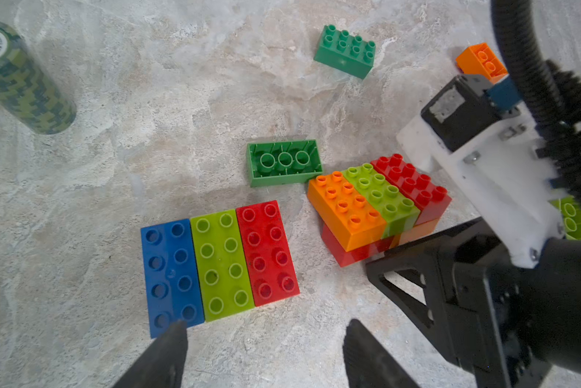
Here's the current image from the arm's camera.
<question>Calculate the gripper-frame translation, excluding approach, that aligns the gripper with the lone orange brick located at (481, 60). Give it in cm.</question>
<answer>25.9cm to the right, 8.1cm up</answer>
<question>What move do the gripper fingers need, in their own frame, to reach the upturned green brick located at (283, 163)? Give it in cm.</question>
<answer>1.6cm to the right, 0.6cm up, 14.3cm forward</answer>
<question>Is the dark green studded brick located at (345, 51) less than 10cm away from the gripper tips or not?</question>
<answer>no</answer>
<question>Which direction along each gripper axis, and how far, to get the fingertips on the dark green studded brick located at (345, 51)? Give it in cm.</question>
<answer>8.6cm to the right, 8.9cm up, 24.0cm forward</answer>
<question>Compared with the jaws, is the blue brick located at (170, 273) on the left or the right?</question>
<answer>left</answer>
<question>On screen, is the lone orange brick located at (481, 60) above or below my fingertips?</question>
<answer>above</answer>
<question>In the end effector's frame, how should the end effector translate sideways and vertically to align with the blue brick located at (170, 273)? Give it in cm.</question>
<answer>5.9cm to the left, 2.5cm down</answer>
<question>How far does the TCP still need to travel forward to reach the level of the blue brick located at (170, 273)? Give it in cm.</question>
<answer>5.1cm</answer>
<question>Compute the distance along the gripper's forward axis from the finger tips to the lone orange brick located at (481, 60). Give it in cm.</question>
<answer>26.7cm</answer>
